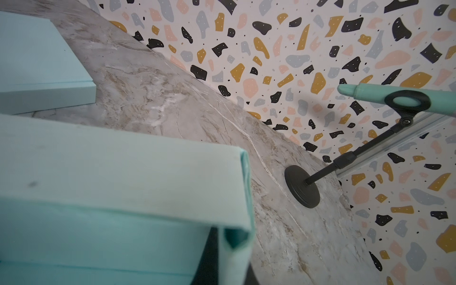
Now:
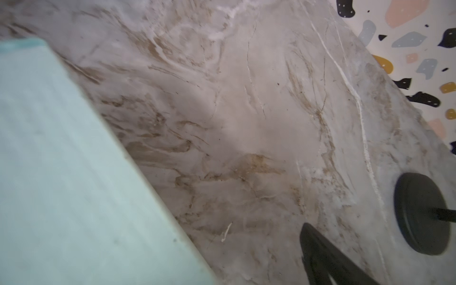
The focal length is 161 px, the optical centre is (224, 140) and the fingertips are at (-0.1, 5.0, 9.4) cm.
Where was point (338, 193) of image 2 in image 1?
[256, 190]
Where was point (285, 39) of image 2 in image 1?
[197, 115]
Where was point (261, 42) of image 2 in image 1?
[184, 120]
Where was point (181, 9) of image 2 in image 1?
[129, 113]
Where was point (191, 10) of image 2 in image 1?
[135, 112]
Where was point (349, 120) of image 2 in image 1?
[247, 148]
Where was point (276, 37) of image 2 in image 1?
[192, 115]
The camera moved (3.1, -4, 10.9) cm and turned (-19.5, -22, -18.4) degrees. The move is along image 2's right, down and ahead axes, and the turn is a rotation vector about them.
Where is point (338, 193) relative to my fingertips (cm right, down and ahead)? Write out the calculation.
In image 1: (256, 190)
Lens distortion: small
With the camera's turn undone = (256, 190) rotated by (19.5, 22, 18.4) degrees = (313, 156)
Shift in y = 156 - 193 = -37 px
Pixels from centre = 156 - 140 = 16 px
Depth = (focal length · move down - pixels from centre · move ahead) / shift = (161 · (-4) - 16 · 10.9) / (-37) = (-644 - 174.4) / (-37) = -818.4 / (-37) = 22.1 cm
Right of the camera ≈ 15.8 cm
Down from the camera ≈ 6.9 cm
From the fingertips = (right, down, depth) - fingertips = (15.8, 6.9, 22.1) - (-0.1, 5.0, 9.4) = (15.9, 1.9, 12.7) cm
Between the fingers? no
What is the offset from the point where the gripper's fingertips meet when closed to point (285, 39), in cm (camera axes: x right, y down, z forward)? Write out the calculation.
In image 1: (197, 115)
Lens distortion: small, but non-square pixels can throw off triangulation
Estimated depth ≈ 23.9 cm
Right of the camera ≈ 9.1 cm
Down from the camera ≈ -14.2 cm
From the fingertips = (right, down, depth) - fingertips = (9.1, -14.2, 23.9) - (-0.1, 5.0, 9.4) = (9.2, -19.2, 14.5) cm
Between the fingers? no
